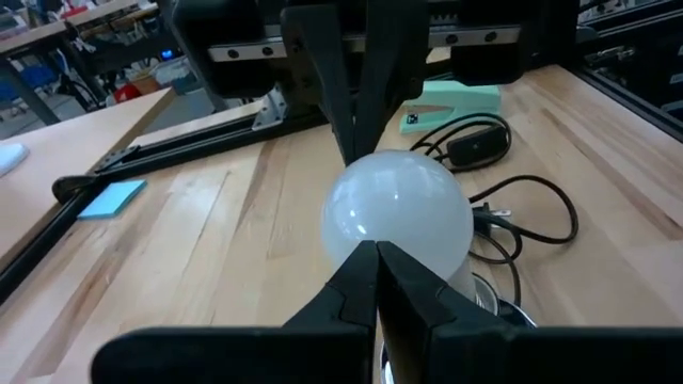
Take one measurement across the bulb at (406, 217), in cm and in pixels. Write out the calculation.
Physical size ≈ 5.3 cm
Edges: (325, 200), (472, 232)
Apparent size = √((472 − 325)² + (232 − 200)²) = 150 px
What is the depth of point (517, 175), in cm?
31.6
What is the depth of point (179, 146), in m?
0.587
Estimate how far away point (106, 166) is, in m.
0.579
